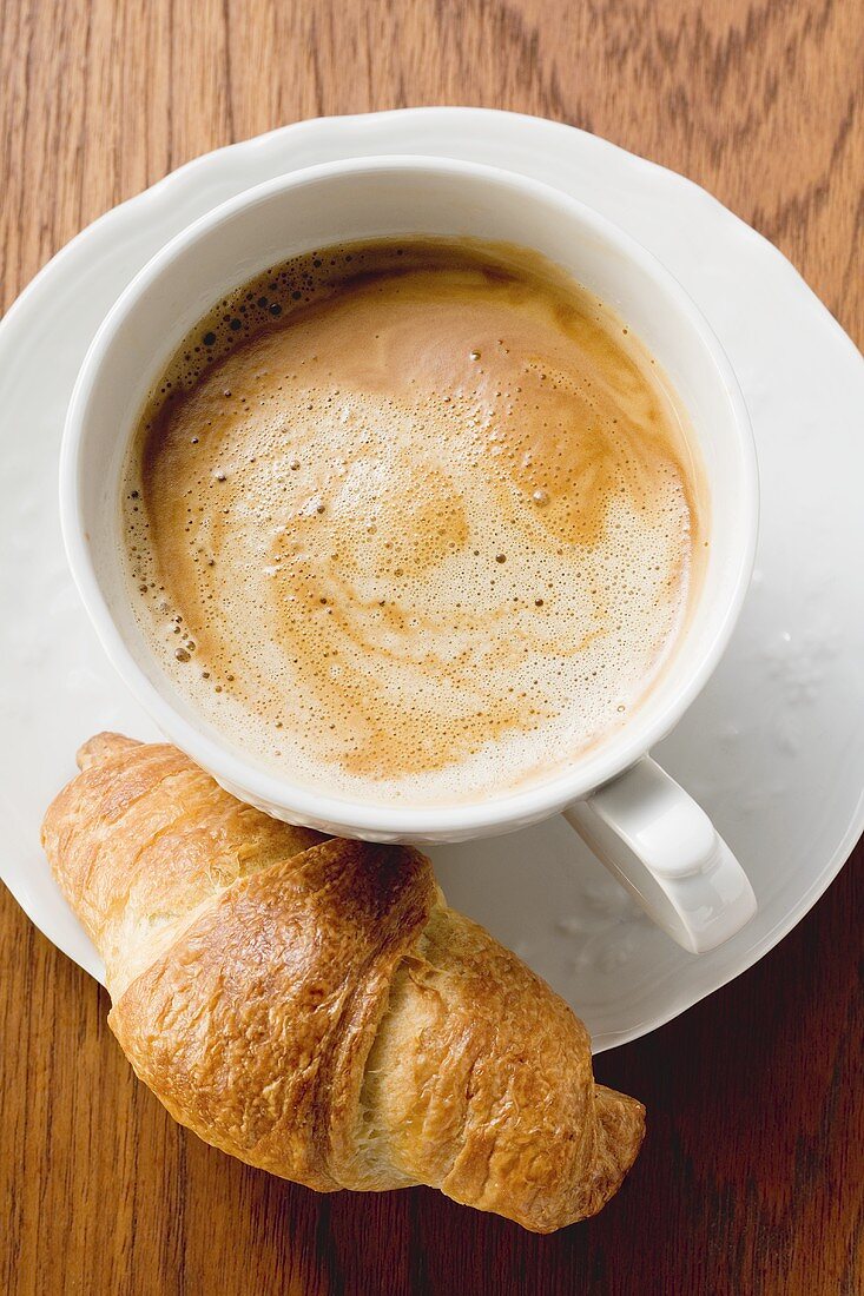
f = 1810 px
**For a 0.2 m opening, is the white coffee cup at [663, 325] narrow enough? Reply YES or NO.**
YES

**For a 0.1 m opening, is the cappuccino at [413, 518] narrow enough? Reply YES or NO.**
YES

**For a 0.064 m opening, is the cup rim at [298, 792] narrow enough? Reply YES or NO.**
NO

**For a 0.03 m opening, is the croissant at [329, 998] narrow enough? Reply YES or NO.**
NO

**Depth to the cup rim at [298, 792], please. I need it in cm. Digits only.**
24.4

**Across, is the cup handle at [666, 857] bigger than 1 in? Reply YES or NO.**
NO

